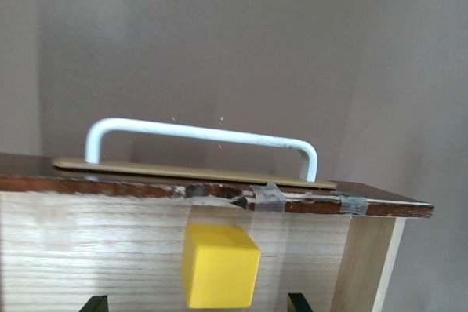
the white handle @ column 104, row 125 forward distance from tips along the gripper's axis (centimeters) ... 4
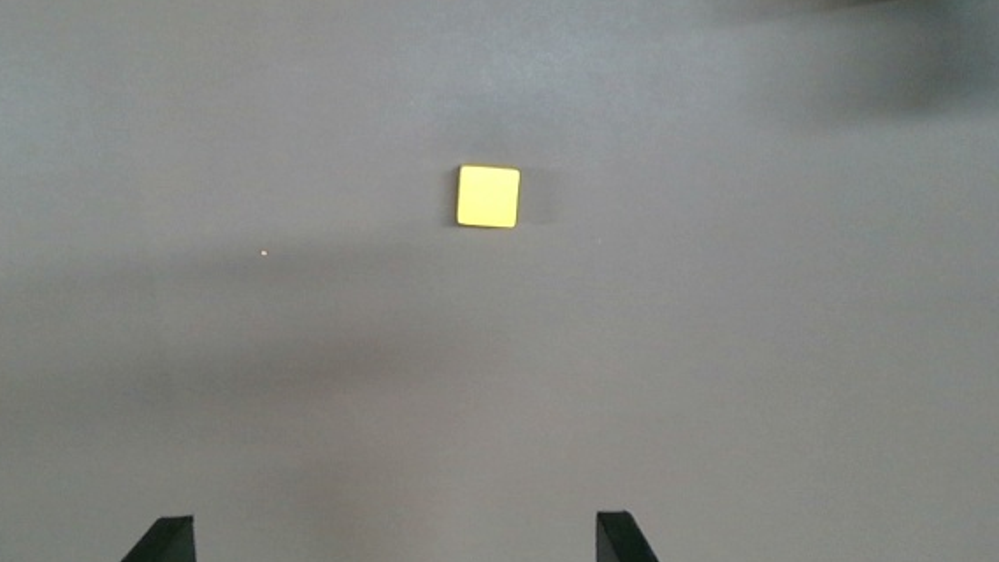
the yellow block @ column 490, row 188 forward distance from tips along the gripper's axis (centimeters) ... 42
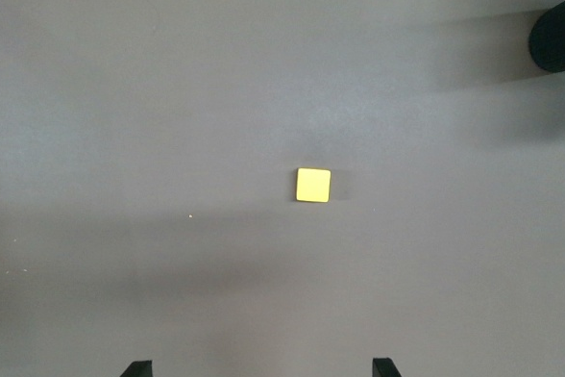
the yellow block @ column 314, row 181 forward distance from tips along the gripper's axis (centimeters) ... 42
